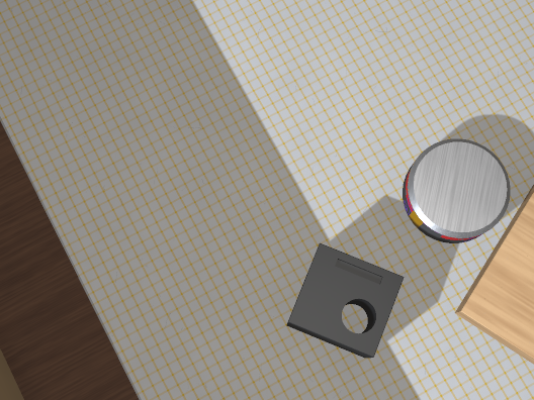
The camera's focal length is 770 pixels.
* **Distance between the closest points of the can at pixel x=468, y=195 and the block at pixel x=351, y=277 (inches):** 2.0
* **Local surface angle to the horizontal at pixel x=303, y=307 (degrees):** 0
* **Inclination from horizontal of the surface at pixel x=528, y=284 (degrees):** 0
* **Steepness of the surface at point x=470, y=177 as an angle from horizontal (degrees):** 0
